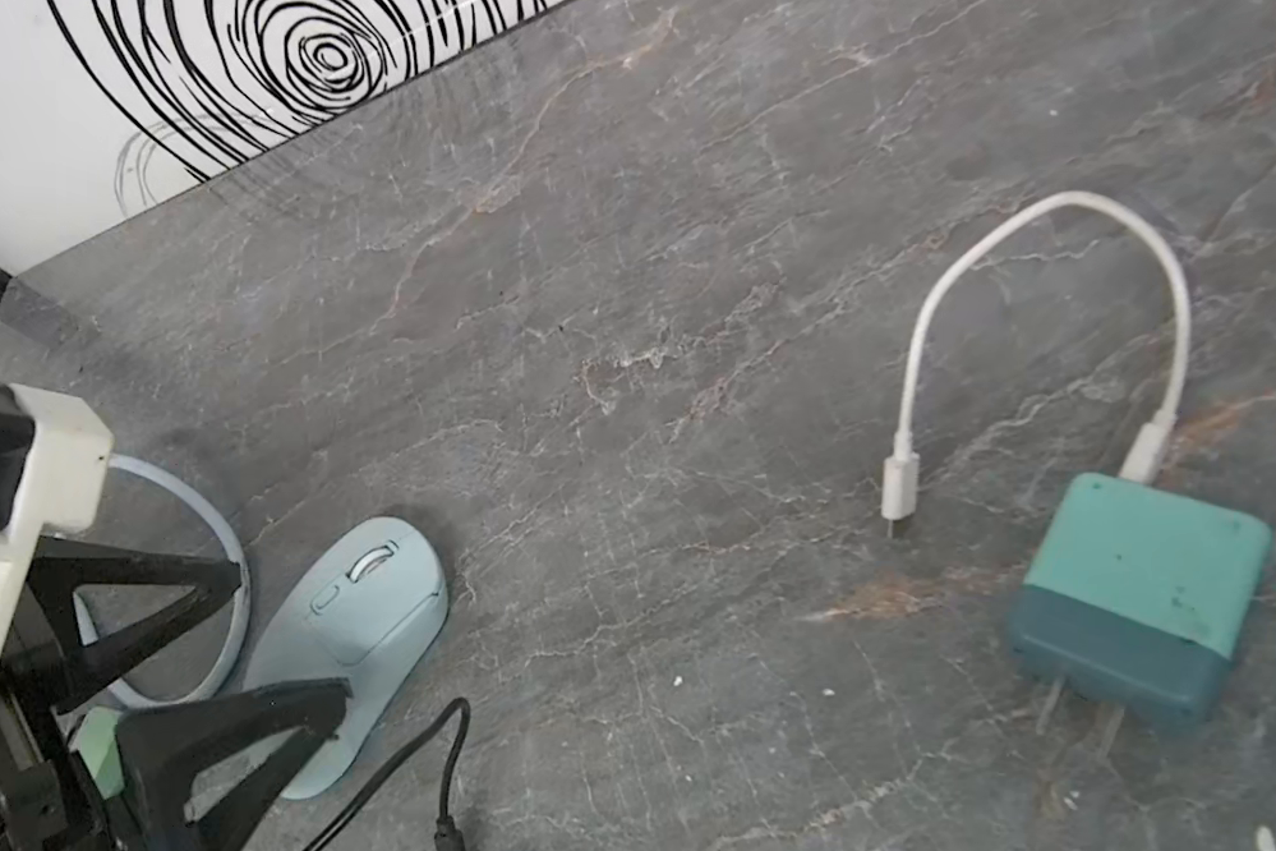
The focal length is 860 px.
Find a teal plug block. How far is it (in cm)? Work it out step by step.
Location: (1147, 566)
Endpoints: (1095, 698), (1180, 495)
Span in pixels = √((1180 − 1095)² + (698 − 495)²) = 220 px
True span ≈ 4.9 cm
Depth = focal length × true span ÷ span in pixels = 860 × 4.9 ÷ 220 = 19.2 cm
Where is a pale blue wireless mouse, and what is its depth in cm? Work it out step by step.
Location: (355, 625)
Endpoints: (276, 611), (394, 692)
Span in pixels = √((394 − 276)² + (692 − 611)²) = 143 px
True span ≈ 5.5 cm
Depth = focal length × true span ÷ span in pixels = 860 × 5.5 ÷ 143 = 33.1 cm
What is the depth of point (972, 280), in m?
0.278
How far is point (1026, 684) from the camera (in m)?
0.225
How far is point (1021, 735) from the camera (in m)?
0.221
